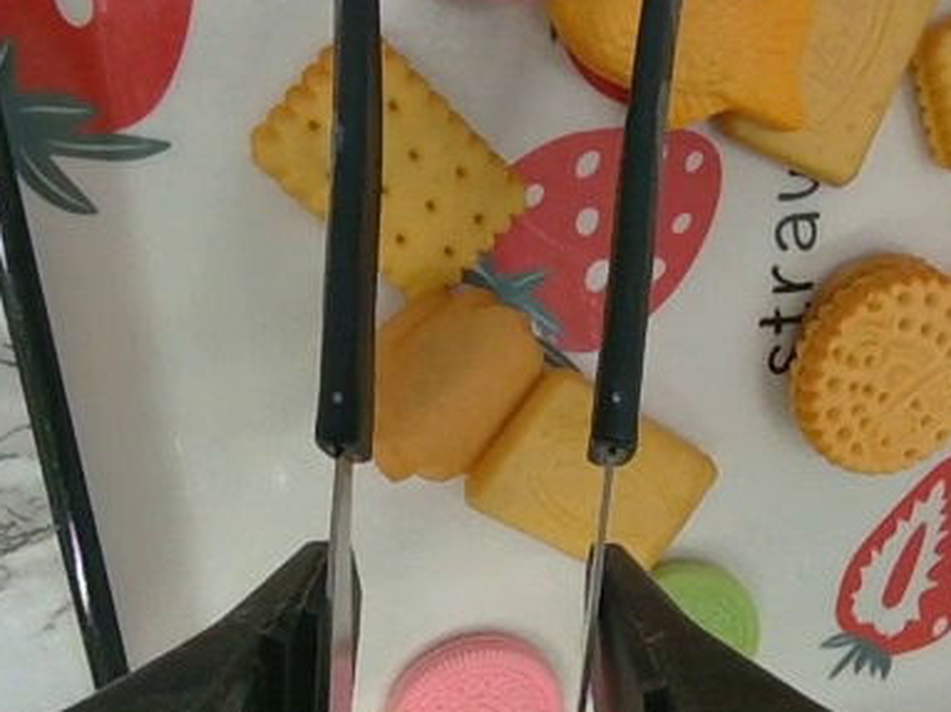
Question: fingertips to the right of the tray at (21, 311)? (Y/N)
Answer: Y

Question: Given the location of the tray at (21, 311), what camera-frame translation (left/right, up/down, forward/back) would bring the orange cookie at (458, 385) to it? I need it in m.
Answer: left 0.076, up 0.012 and back 0.023

